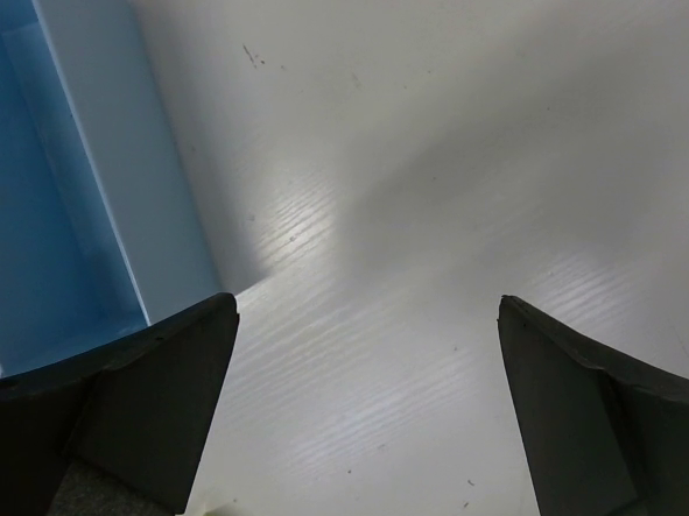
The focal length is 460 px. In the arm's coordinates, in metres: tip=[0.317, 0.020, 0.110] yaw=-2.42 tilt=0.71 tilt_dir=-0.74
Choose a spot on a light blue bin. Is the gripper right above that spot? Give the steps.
Light blue bin: at (105, 256)
Where the gripper would land: (391, 253)
Gap right in the picture ~ -0.157 m
Gap up in the picture ~ -0.003 m
Picture right, in the arm's axes = (cos(yaw), sin(yaw)) = (cos(-2.42), sin(-2.42)) = (-0.751, -0.661)
Picture up, in the arm's axes = (-sin(yaw), cos(yaw)) = (0.661, -0.751)
Move = gap right * picture right + gap up * picture up = -0.157 * (-0.751, -0.661) + (-0.003) * (0.661, -0.751) = (0.116, 0.106) m
Target = tip + move = (0.317, 0.020) + (0.116, 0.106) = (0.433, 0.126) m
Distance to move = sqrt(0.116**2 + 0.106**2) = 0.157 m
Lined up (within 0.02 m)? 0.157 >= 0.02, so no
